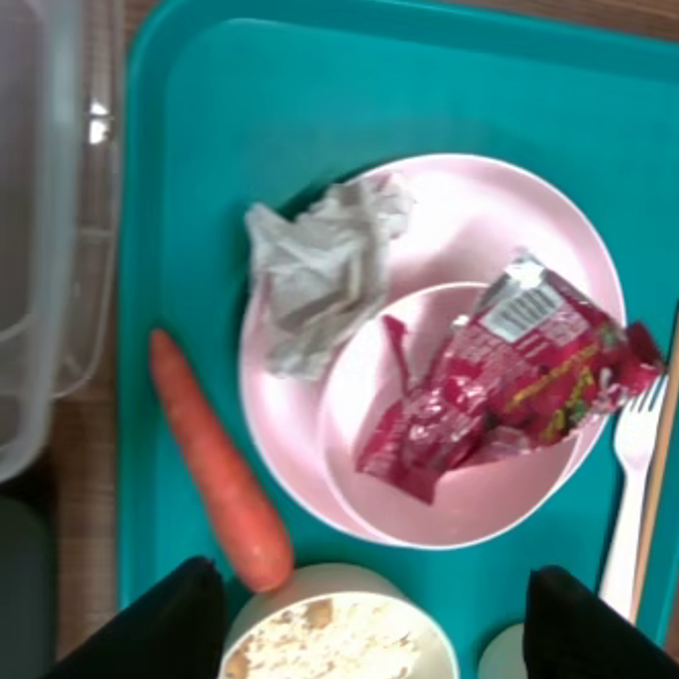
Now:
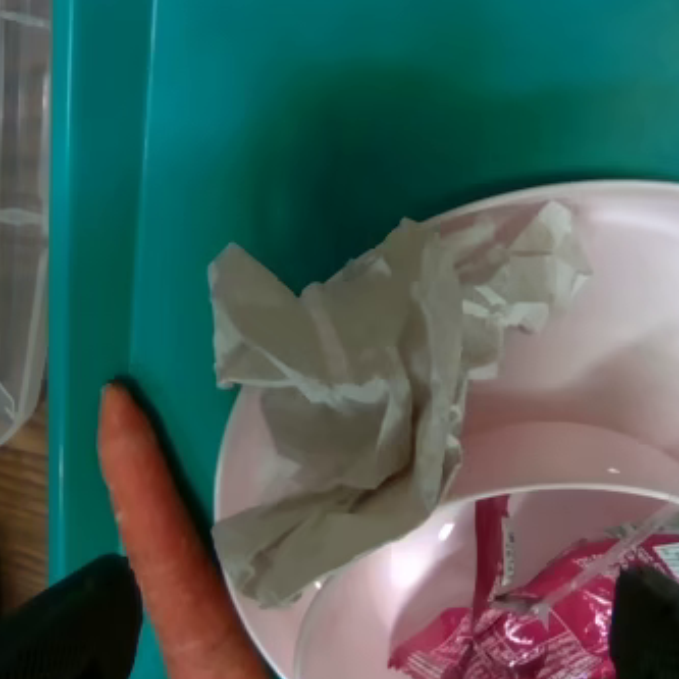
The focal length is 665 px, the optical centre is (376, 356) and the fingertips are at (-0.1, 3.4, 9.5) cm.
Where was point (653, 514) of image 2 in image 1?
[474, 300]
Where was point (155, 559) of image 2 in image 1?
[191, 418]
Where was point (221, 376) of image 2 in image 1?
[264, 268]
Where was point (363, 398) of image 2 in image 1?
[340, 257]
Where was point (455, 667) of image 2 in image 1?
[396, 453]
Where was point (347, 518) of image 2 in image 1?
[342, 315]
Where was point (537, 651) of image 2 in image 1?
[440, 409]
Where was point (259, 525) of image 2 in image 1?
[298, 327]
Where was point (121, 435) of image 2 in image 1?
[164, 355]
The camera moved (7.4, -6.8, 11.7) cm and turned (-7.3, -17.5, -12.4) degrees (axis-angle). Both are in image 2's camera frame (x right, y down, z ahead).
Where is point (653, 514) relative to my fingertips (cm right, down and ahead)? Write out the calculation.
Same point in image 1: (474, 300)
Lens distortion: small
With the camera's turn undone = (474, 300) rotated by (7.3, 17.5, 12.4) degrees = (723, 252)
Shift in y = 252 - 514 = -262 px
Pixels from centre = 252 - 356 = -104 px
Depth = (focal length * move down - pixels from centre * move ahead) / shift = (665 * (-6.8) - (-104) * 11.7) / (-262) = (-4522 - (-1216.8)) / (-262) = -3305.2 / (-262) = 12.6 cm
Right of the camera = (x - centre x) * depth / focal length = (653 - 376) * 12.6 / 665 = 5.2 cm
Down from the camera = (y - centre y) * depth / focal length = (514 - 356) * 12.6 / 665 = 3.0 cm
From the fingertips = (right, down, depth) - fingertips = (5.2, 3.0, 12.6) - (-0.1, 3.4, 9.5) = (5.3, -0.4, 3.1) cm
Between the fingers? no
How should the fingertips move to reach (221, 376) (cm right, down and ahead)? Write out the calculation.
Same point in image 1: (264, 268)
Lens distortion: small
With the camera's turn undone = (264, 268) rotated by (7.3, 17.5, 12.4) degrees = (499, 179)
Shift in x = 499 - 221 = 278 px
Pixels from centre = 499 - 376 = 123 px
Depth = (focal length * move right - pixels from centre * move ahead) / shift = (665 * 7.4 - 123 * 11.7) / 278 = (4921 - 1439.1) / 278 = 3481.9 / 278 = 12.5 cm
Right of the camera = (x - centre x) * depth / focal length = (221 - 376) * 12.5 / 665 = -2.9 cm
Down from the camera = (y - centre y) * depth / focal length = (376 - 356) * 12.5 / 665 = 0.4 cm
From the fingertips = (right, down, depth) - fingertips = (-2.9, 0.4, 12.5) - (-0.1, 3.4, 9.5) = (-2.8, -3.0, 3.0) cm
Between the fingers? no
